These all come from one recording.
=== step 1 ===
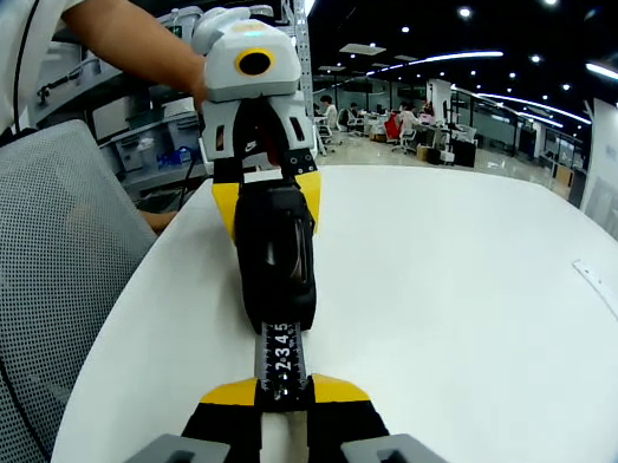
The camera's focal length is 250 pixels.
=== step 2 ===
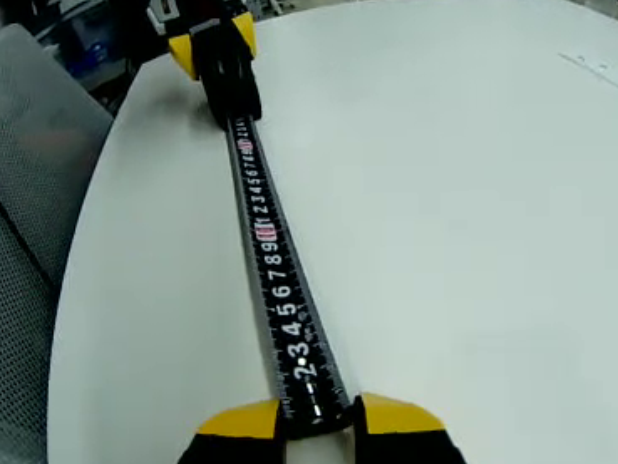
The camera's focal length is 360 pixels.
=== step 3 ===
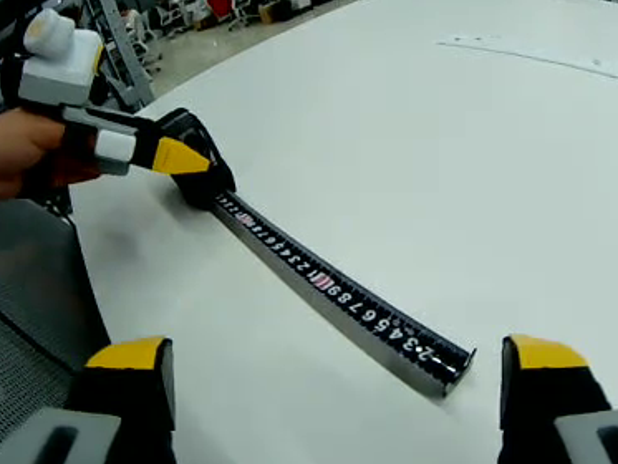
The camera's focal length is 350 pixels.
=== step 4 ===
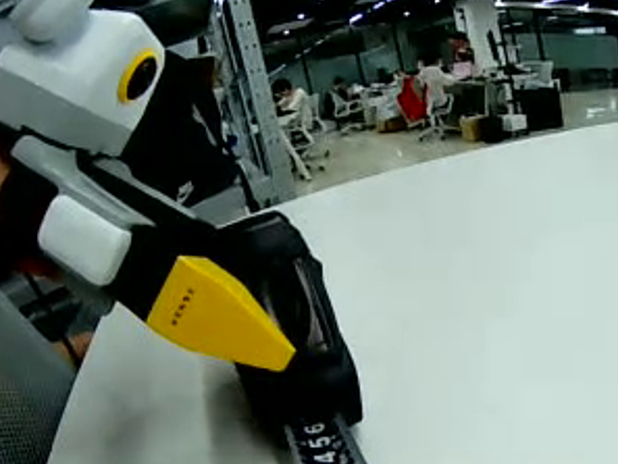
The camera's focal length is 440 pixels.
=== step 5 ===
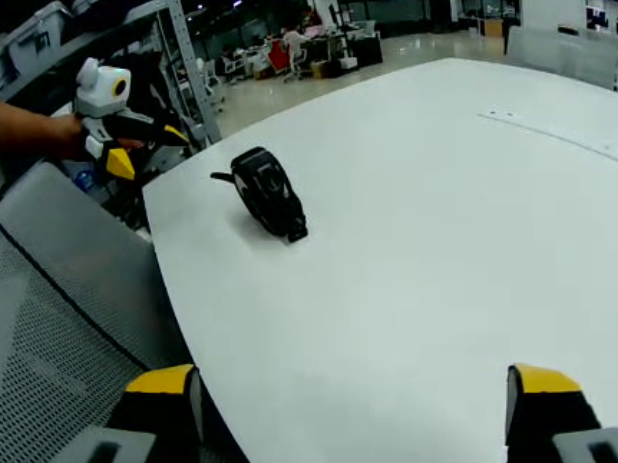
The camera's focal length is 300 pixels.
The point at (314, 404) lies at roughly 18 cm from the camera.
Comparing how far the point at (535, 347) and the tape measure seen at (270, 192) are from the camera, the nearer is the point at (535, 347).
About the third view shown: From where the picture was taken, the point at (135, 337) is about 24 cm away.
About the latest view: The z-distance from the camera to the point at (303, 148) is 52 cm.
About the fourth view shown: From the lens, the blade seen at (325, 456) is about 13 cm away.
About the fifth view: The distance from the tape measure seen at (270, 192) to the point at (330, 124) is 33 cm.
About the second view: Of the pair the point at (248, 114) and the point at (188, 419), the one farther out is the point at (248, 114).
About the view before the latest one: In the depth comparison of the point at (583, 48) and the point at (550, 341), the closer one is the point at (550, 341).
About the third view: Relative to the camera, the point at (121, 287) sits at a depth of 28 cm.
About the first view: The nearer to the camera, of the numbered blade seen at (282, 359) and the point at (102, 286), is the numbered blade seen at (282, 359).
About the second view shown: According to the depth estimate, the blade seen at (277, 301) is 15 cm from the camera.
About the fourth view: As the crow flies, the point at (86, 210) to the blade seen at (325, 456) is 11 cm.
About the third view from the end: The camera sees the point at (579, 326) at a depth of 15 cm.
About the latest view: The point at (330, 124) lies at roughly 58 cm from the camera.
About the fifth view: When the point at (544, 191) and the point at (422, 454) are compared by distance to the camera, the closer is the point at (422, 454).
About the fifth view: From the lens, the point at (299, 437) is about 17 cm away.
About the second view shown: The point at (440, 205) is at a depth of 19 cm.
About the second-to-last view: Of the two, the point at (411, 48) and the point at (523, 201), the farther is the point at (411, 48).
